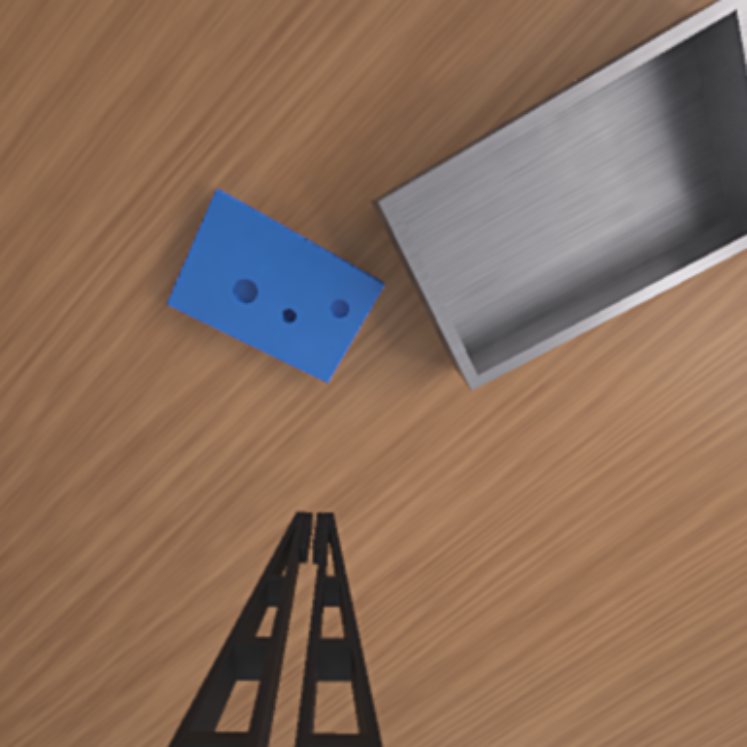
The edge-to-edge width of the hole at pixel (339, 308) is 9 mm.
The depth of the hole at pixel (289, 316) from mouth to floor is 7 mm.
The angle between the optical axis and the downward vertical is 22°.
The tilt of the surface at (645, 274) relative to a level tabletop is 87°.
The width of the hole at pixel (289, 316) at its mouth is 7 mm.
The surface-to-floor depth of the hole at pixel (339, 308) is 4 mm.
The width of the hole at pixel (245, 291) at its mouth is 11 mm.
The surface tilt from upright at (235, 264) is 90°.
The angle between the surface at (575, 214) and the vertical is 90°.
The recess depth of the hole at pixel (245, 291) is 4 mm.
